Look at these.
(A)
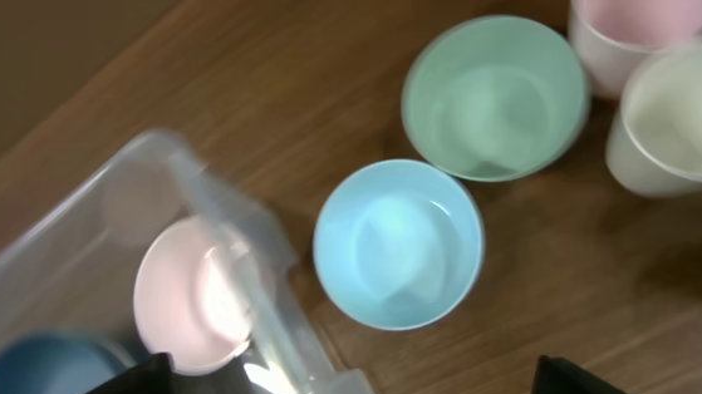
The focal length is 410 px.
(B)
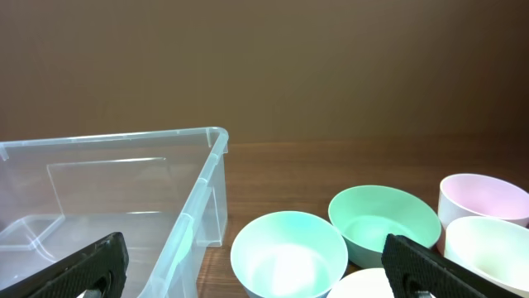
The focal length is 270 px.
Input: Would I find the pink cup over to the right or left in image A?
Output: Right.
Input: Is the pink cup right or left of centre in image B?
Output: Right.
